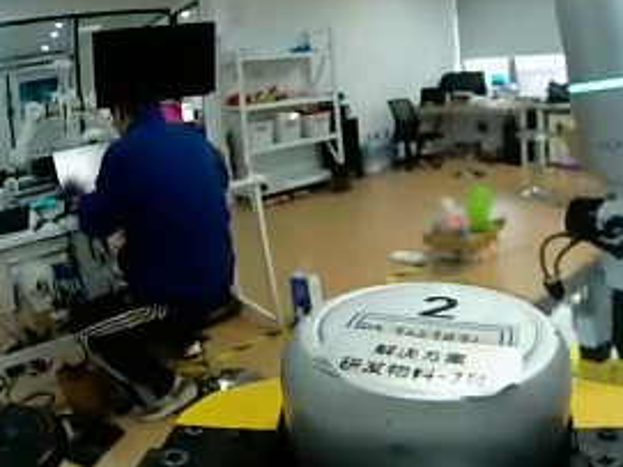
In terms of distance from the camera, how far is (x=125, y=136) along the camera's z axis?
1.461m

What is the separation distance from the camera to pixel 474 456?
65 mm

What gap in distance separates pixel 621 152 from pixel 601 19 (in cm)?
10.2

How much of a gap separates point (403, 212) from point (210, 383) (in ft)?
8.440

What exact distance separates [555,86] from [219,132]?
371.5 cm

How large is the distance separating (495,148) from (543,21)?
5.278 feet

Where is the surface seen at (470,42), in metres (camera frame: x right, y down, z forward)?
(1.910, -2.374, 5.473)

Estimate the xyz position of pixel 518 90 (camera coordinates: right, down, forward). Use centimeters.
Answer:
(238.6, -166.5, 513.8)

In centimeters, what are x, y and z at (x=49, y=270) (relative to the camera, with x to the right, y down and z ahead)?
(-176.8, 28.7, 290.9)

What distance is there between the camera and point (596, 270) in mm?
361

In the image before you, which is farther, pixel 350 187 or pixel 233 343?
pixel 350 187

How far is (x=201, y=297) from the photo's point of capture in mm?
1579

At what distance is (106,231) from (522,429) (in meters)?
1.588

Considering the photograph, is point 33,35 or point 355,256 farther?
point 33,35

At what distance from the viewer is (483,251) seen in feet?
9.273

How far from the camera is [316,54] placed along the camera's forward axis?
5042mm

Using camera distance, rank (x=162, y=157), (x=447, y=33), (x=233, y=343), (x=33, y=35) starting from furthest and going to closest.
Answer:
(x=447, y=33) → (x=33, y=35) → (x=233, y=343) → (x=162, y=157)

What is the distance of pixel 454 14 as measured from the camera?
5592 millimetres

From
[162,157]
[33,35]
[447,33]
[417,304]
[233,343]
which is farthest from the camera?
[447,33]

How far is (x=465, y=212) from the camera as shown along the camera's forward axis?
2901mm

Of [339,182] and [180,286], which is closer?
[180,286]

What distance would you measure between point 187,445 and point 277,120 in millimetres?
4923

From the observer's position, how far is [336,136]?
5.171 metres
